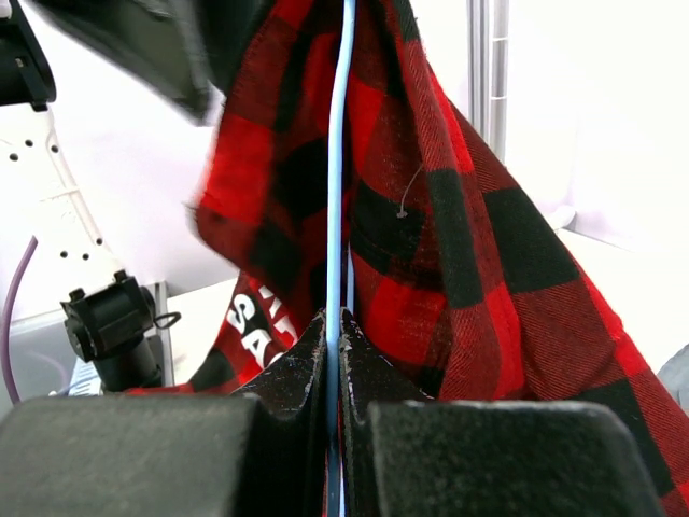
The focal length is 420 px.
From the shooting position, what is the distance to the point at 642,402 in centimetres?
15.5

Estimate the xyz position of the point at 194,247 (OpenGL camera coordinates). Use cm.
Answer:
(-28.5, 2.8, -80.0)

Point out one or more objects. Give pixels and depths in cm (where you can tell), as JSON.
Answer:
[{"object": "shirt", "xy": [452, 215], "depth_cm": 14.1}, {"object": "hanger", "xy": [339, 162]}]

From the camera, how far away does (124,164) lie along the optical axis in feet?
2.304

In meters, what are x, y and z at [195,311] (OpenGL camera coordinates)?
(-0.244, -0.081, -0.691)

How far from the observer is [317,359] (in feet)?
0.328

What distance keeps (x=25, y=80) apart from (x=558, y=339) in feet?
1.622

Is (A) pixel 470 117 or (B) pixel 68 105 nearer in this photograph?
(B) pixel 68 105

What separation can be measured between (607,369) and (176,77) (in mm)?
187

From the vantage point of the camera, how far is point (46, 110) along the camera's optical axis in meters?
0.413

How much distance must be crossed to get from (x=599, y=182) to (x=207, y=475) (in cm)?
84.3

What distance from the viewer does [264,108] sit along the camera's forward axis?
17.3cm

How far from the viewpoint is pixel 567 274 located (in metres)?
0.161

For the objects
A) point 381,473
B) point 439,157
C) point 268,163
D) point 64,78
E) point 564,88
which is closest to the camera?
point 381,473

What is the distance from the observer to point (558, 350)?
158mm

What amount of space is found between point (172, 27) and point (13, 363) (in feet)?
2.255

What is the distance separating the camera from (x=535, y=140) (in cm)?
82.4

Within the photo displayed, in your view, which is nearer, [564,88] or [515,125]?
[564,88]
